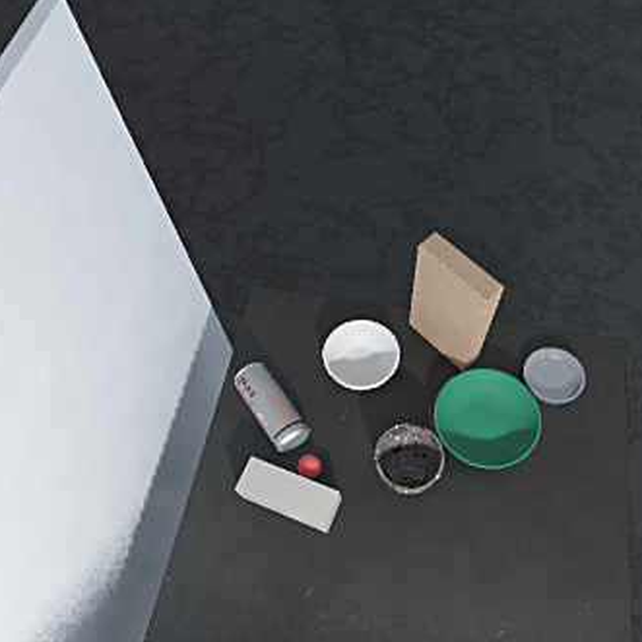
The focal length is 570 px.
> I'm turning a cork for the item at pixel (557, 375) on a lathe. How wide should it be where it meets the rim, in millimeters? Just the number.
85
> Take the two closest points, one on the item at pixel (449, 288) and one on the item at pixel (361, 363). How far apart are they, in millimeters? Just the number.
49
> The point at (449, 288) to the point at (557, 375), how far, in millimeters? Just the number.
255
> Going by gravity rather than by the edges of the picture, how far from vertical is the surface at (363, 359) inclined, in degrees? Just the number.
89
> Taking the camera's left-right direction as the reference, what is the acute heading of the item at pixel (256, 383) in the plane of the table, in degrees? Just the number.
57
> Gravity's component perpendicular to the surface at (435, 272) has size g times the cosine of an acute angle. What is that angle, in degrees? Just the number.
89
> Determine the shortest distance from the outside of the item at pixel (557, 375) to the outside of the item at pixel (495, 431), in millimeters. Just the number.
17
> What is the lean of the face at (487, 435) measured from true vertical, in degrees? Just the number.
90
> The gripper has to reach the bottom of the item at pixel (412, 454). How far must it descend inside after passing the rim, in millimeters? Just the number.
63
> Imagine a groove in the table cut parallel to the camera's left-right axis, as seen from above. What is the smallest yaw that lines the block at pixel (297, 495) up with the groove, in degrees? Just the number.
24
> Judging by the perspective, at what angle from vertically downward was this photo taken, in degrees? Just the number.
30
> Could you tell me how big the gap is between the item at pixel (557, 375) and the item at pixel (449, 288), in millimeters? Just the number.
71
